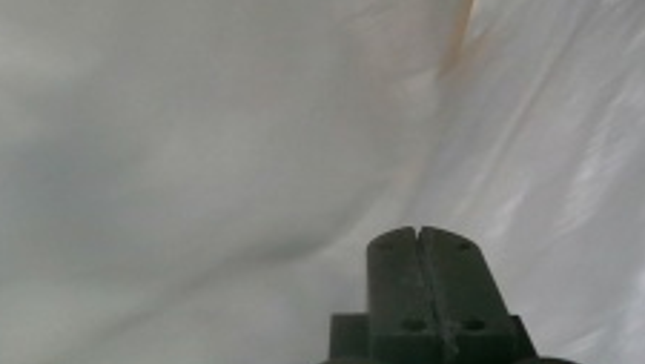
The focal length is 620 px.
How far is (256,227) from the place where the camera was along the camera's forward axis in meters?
0.175

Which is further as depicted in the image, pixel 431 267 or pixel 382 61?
pixel 382 61

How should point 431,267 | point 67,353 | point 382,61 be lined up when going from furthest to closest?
1. point 382,61
2. point 67,353
3. point 431,267

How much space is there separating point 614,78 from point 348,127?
9.0 cm

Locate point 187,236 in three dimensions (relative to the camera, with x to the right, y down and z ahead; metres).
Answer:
(-0.036, 0.015, 0.172)

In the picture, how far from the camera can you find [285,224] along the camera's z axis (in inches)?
6.93

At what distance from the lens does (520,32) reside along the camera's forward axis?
0.697ft

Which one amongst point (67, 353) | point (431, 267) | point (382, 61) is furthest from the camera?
point (382, 61)

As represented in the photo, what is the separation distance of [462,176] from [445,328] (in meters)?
0.112

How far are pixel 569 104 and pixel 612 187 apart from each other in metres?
0.033

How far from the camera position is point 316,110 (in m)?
0.196

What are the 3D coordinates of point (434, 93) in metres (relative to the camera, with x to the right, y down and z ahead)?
(0.036, -0.028, 0.200)

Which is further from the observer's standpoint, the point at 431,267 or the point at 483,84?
the point at 483,84

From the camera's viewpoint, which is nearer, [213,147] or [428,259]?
[428,259]

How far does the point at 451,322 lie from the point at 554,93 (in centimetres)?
14.3

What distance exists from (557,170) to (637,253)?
34 mm

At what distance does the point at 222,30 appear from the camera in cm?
20.7

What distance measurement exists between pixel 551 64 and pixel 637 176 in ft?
0.162

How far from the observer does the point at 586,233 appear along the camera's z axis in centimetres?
16.8

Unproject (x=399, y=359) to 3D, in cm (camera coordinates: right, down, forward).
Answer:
(1.0, 2.2, 7.7)

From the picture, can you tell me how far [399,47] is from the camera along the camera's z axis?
0.208 m

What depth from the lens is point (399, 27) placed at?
211 millimetres

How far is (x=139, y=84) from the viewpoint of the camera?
0.194 meters
